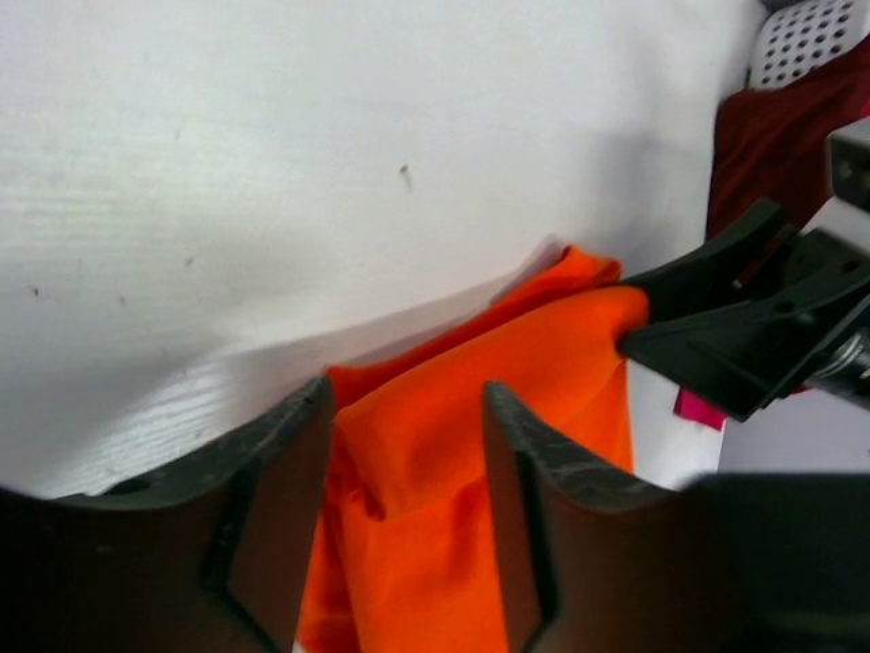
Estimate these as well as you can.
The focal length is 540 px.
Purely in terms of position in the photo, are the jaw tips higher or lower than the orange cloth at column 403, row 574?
higher
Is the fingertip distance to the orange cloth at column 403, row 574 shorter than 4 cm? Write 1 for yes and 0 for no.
0
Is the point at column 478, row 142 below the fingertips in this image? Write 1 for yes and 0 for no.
0
